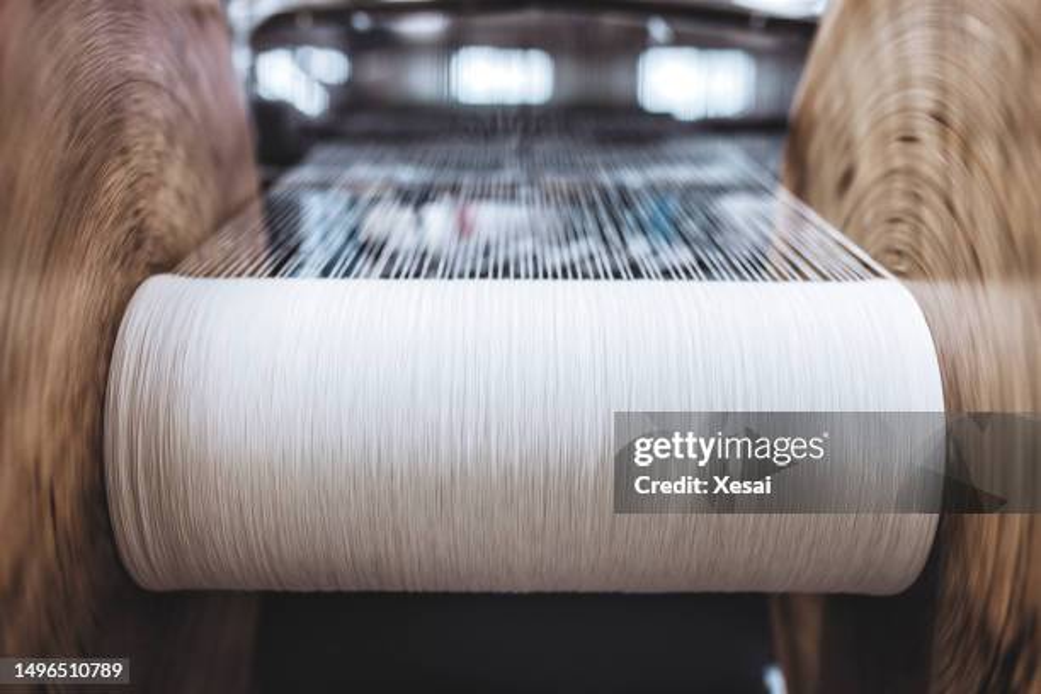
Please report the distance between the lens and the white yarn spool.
approx. 4.8 ft
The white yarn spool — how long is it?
approx. 3.5 ft
